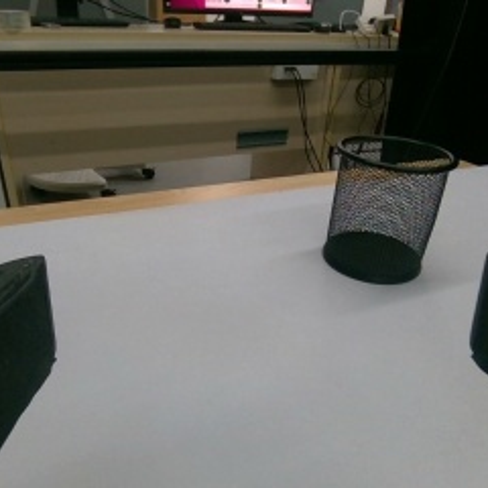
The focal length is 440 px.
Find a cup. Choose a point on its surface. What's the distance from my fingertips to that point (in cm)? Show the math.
Where the fingertips would meet: at (253, 273), depth ≈ 11.4 cm
Cup: at (393, 167), depth ≈ 30.7 cm
Forward = object depth - fingertip depth = 30.7 - 11.4 = 19.3 cm
Right of the fingertips ≈ 11.4 cm
Down from the fingertips ≈ -6.1 cm
Straight-line distance = √(forward² + right² + down²) = √(19.3² + 11.4² + (-6.1)²) = 23.2 cm
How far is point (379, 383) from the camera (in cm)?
25.6
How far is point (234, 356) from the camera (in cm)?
27.4
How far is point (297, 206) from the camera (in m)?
0.49
